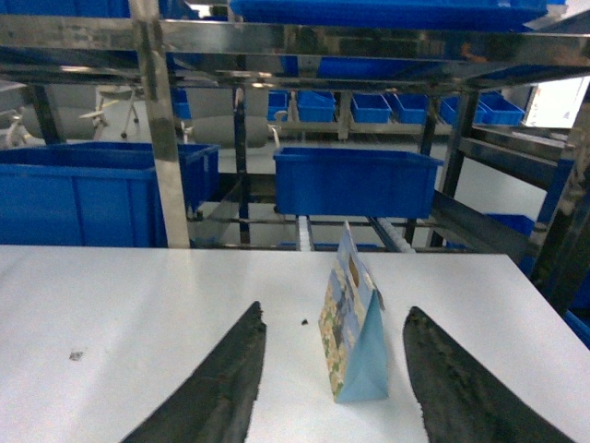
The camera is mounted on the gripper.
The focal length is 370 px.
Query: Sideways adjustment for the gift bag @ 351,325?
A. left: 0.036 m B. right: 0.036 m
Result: B. right: 0.036 m
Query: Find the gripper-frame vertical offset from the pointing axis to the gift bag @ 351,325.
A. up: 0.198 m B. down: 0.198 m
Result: B. down: 0.198 m
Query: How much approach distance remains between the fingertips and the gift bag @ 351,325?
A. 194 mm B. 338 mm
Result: A. 194 mm
